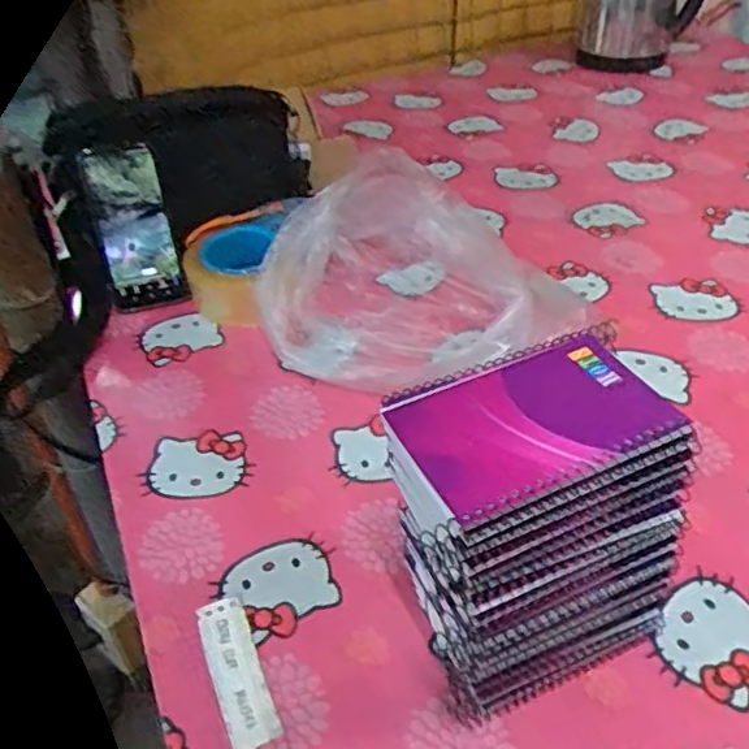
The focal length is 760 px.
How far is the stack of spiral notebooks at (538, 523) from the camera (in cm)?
43.8
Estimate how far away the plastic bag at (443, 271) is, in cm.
74.5
